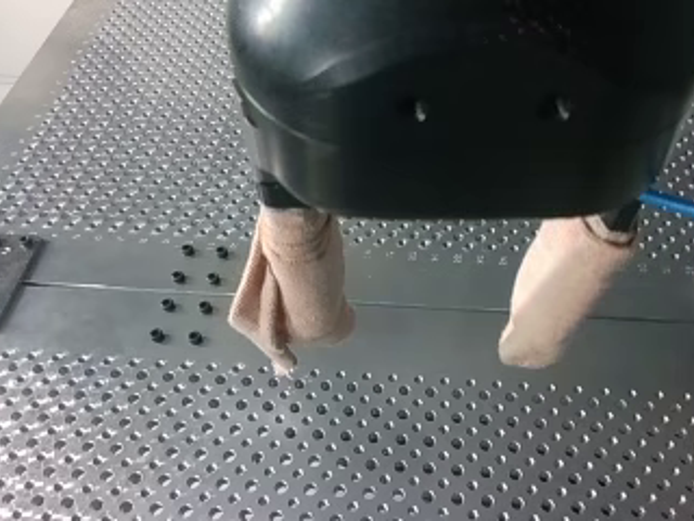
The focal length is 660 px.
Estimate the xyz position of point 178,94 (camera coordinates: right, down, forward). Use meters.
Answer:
(-0.187, -0.185, 0.761)

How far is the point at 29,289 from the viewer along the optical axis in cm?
58.3

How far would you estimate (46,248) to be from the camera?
614 mm

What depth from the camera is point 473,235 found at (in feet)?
1.97

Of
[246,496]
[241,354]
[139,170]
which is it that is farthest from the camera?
[139,170]

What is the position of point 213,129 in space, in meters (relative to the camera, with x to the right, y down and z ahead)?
(-0.141, -0.139, 0.720)

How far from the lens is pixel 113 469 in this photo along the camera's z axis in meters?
0.47

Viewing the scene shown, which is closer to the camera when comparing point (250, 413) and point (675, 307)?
point (250, 413)

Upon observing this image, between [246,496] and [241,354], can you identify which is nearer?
[246,496]

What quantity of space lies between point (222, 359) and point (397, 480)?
0.560 feet

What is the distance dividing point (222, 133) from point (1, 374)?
0.32m

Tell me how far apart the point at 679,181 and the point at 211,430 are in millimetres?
493

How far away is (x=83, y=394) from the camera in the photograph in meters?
0.51

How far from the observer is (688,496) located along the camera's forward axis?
1.421 ft

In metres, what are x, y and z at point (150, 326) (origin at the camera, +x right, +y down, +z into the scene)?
(-0.160, 0.054, 0.552)

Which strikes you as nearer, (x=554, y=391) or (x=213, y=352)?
(x=554, y=391)

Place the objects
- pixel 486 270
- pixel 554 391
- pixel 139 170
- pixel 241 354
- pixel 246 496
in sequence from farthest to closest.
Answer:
pixel 139 170
pixel 486 270
pixel 241 354
pixel 554 391
pixel 246 496

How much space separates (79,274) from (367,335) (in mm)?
259

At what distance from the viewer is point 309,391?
50.4 cm

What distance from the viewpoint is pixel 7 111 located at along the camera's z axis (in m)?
0.75

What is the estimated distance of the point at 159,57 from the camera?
0.80m

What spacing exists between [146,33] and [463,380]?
60.0 cm

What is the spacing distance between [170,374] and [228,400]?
2.11 inches
